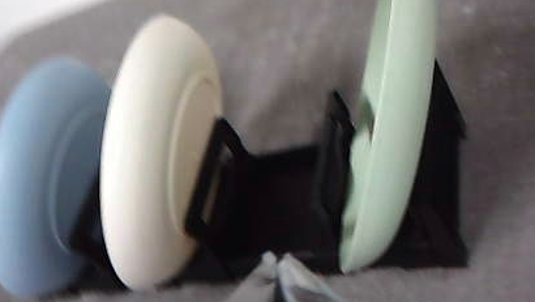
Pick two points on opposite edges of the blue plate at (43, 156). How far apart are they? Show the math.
True span ≈ 18.7 cm
Edge pixels: (25, 295), (56, 59)
Span in pixels = √((56 - 25)² + (295 - 59)²) = 238 px
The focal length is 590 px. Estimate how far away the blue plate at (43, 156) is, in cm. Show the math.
Distance = focal length · true span / span in pixels = 590 · 18.7 / 238 = 46.4 cm
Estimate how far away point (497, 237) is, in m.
0.378
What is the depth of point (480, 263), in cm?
37.3
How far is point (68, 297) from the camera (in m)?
0.551
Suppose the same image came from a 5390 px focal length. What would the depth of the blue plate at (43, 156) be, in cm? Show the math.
Distance = focal length · true span / span in pixels = 5390 · 18.7 / 238 = 423.5 cm
